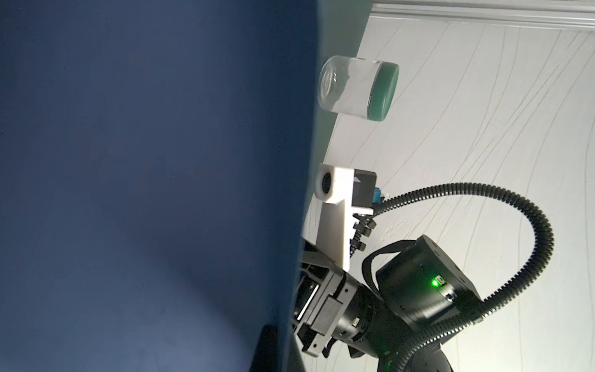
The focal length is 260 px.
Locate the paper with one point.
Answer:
[107, 170]

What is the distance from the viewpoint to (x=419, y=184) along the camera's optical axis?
58.9 cm

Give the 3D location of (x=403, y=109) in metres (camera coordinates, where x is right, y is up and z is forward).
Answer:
(0.230, 0.156, 0.602)

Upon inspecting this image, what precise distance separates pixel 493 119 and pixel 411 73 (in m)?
0.180

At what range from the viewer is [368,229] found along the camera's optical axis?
9.80 inches

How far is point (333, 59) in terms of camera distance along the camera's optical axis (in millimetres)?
433

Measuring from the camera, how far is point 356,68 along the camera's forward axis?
0.409 meters

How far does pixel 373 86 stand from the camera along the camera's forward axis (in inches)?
15.50

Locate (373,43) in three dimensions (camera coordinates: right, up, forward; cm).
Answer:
(17.0, 30.3, 62.3)

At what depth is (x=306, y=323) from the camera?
0.619 ft

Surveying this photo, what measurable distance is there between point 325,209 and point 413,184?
0.421 meters

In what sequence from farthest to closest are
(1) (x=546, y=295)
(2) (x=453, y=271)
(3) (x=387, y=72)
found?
(1) (x=546, y=295) > (3) (x=387, y=72) > (2) (x=453, y=271)

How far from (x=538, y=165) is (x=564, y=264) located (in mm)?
174

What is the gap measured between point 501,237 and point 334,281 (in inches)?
20.02

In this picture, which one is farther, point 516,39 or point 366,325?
point 516,39

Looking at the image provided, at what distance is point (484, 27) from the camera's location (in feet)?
1.848

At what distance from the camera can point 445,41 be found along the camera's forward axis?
1.908 feet

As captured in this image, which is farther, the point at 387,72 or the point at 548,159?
the point at 548,159
